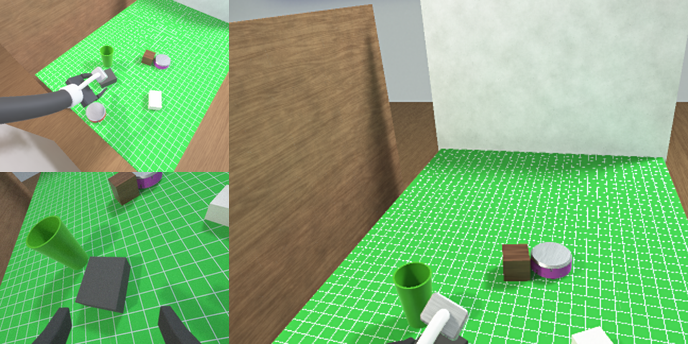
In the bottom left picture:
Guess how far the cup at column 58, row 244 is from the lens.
About 7.8 in.
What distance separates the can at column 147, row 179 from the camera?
About 12.3 in.
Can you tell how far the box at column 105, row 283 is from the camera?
About 7.6 in.
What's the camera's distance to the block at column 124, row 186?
About 11.7 in.
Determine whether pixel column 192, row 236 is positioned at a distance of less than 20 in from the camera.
Yes.
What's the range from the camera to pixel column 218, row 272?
About 7.3 in.
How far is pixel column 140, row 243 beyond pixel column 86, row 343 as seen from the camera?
About 2.3 in.
